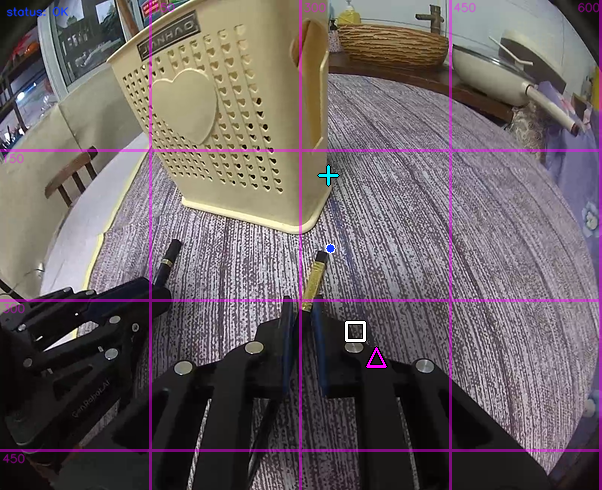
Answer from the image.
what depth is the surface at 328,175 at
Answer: The camera is 7.7 inches from the surface at 328,175.
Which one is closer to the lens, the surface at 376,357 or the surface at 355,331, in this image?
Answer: The surface at 376,357 is the nearer one.
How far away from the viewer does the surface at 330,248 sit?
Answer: About 6.0 inches from the camera.
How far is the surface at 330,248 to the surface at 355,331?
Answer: Looks like 2.2 inches.
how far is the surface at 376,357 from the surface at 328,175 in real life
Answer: roughly 6.3 inches
